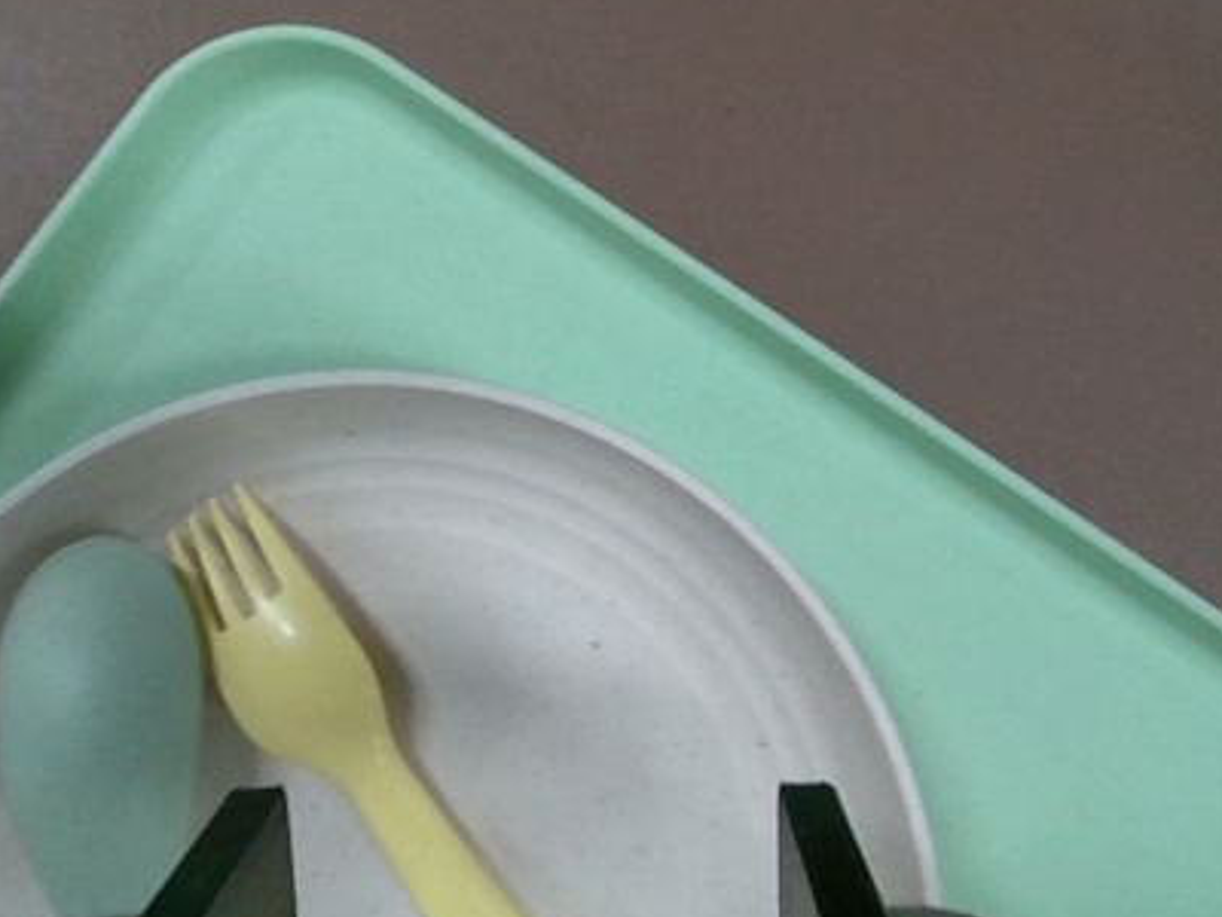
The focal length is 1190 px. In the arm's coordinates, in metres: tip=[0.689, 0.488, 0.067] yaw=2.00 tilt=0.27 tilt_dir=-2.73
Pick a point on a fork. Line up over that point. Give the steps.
Fork: pixel (362, 750)
Where the gripper would land: (551, 771)
Offset right in the image ≈ -0.033 m
Offset up in the image ≈ 0.005 m
Image right, in the arm's axes = (cos(yaw), sin(yaw)) = (cos(2.00), sin(2.00)) = (-0.416, 0.909)
Image up, in the arm's axes = (-sin(yaw), cos(yaw)) = (-0.909, -0.416)
Move = offset right × image right + offset up × image up = -0.033 × (-0.416, 0.909) + 0.005 × (-0.909, -0.416) = (0.009, -0.032) m
New position = tip + move = (0.689, 0.488) + (0.009, -0.032) = (0.698, 0.456) m
Distance to move = √(0.009² + (-0.032)²) = 0.033 m
Lined up already (within 0.02 m)? 0.033 ≥ 0.02, so no
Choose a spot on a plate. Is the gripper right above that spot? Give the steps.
Plate: pixel (636, 646)
Where the gripper would land: (551, 771)
Offset right in the image ≈ 0.017 m
Offset up in the image ≈ 0.022 m
Image right, in the arm's axes = (cos(yaw), sin(yaw)) = (cos(2.00), sin(2.00)) = (-0.416, 0.909)
Image up, in the arm's axes = (-sin(yaw), cos(yaw)) = (-0.909, -0.416)
Move = offset right × image right + offset up × image up = 0.017 × (-0.416, 0.909) + 0.022 × (-0.909, -0.416) = (-0.027, 0.006) m
New position = tip + move = (0.689, 0.488) + (-0.027, 0.006) = (0.662, 0.494) m
Distance to move = √((-0.027)² + 0.006²) = 0.028 m
Lined up (within 0.02 m)? 0.028 ≥ 0.02, so no
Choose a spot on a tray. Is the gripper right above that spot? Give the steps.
Tray: pixel (1064, 677)
Where the gripper would land: (551, 771)
Offset right in the image ≈ 0.101 m
Offset up in the image ≈ 0.014 m
Image right, in the arm's axes = (cos(yaw), sin(yaw)) = (cos(2.00), sin(2.00)) = (-0.416, 0.909)
Image up, in the arm's axes = (-sin(yaw), cos(yaw)) = (-0.909, -0.416)
Move = offset right × image right + offset up × image up = 0.101 × (-0.416, 0.909) + 0.014 × (-0.909, -0.416) = (-0.055, 0.086) m
New position = tip + move = (0.689, 0.488) + (-0.055, 0.086) = (0.634, 0.574) m
Distance to move = √((-0.055)² + 0.086²) = 0.102 m
Lined up (within 0.02 m)? 0.102 ≥ 0.02, so no
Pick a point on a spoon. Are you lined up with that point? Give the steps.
Spoon: pixel (96, 689)
Where the gripper would land: (551, 771)
Offset right in the image ≈ -0.074 m
Offset up in the image ≈ 0.018 m
Image right, in the arm's axes = (cos(yaw), sin(yaw)) = (cos(2.00), sin(2.00)) = (-0.416, 0.909)
Image up, in the arm's axes = (-sin(yaw), cos(yaw)) = (-0.909, -0.416)
Move = offset right × image right + offset up × image up = -0.074 × (-0.416, 0.909) + 0.018 × (-0.909, -0.416) = (0.014, -0.075) m
New position = tip + move = (0.689, 0.488) + (0.014, -0.075) = (0.703, 0.413) m
Distance to move = √(0.014² + (-0.075)²) = 0.076 m
Lined up (within 0.02 m)? 0.076 ≥ 0.02, so no
